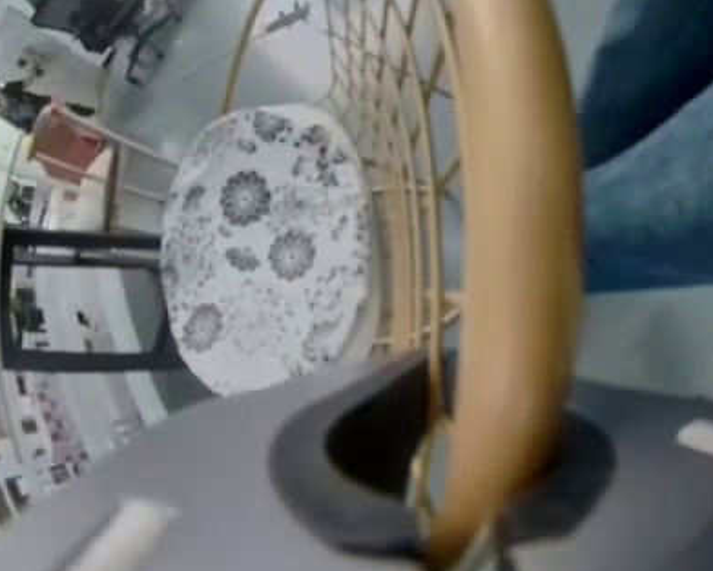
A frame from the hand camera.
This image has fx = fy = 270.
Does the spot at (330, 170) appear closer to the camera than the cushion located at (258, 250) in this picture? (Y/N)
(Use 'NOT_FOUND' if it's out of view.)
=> Y
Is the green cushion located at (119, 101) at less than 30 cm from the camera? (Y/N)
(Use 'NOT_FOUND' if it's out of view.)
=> NOT_FOUND
